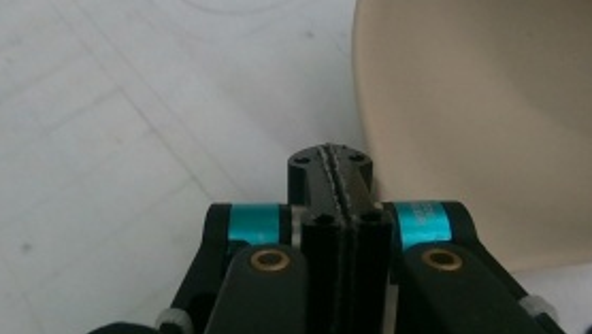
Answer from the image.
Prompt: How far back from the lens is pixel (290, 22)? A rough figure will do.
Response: 14 cm

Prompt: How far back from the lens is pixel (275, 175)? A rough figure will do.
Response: 12 cm

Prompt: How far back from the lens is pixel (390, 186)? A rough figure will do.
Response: 10 cm

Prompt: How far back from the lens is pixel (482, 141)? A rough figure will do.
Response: 10 cm

